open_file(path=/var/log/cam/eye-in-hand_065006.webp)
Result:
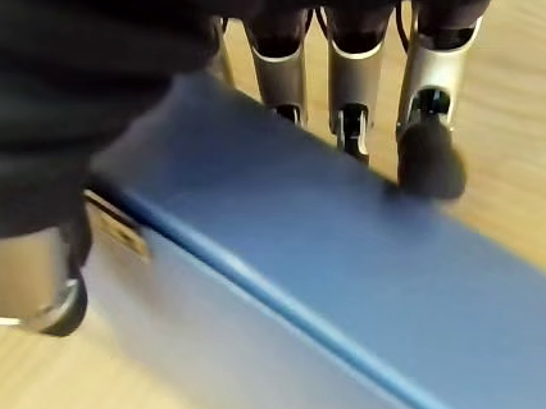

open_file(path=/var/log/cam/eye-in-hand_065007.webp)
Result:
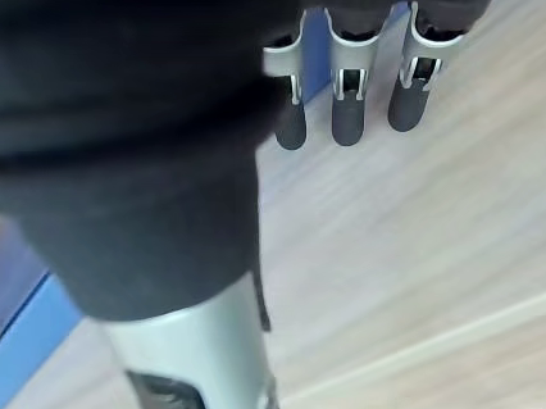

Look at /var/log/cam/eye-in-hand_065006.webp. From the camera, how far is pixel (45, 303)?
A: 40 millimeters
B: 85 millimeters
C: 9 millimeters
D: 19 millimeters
B: 85 millimeters

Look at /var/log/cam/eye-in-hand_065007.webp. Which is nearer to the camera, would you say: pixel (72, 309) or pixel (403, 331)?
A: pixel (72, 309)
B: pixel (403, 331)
B: pixel (403, 331)

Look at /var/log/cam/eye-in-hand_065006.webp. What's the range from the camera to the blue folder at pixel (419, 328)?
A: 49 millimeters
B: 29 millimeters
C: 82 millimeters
C: 82 millimeters

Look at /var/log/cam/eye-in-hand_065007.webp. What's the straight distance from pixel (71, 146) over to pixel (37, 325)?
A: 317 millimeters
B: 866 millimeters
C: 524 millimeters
A: 317 millimeters

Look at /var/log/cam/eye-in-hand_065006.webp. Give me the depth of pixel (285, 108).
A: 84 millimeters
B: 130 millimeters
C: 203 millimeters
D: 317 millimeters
B: 130 millimeters

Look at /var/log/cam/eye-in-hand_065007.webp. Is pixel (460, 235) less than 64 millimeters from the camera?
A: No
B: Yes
A: No

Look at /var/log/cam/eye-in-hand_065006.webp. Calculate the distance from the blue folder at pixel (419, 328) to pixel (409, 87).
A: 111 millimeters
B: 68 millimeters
B: 68 millimeters

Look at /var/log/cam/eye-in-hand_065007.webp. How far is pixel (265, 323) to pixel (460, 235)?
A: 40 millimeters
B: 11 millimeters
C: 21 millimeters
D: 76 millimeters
D: 76 millimeters

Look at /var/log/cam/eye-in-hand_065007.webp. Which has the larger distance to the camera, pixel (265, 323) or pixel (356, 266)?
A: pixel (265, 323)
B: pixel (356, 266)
B: pixel (356, 266)

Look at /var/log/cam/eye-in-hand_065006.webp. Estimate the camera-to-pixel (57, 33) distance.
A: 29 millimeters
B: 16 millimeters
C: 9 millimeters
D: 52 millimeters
D: 52 millimeters

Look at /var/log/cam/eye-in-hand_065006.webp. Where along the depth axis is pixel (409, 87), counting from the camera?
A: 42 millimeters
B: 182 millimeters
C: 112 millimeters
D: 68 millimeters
C: 112 millimeters

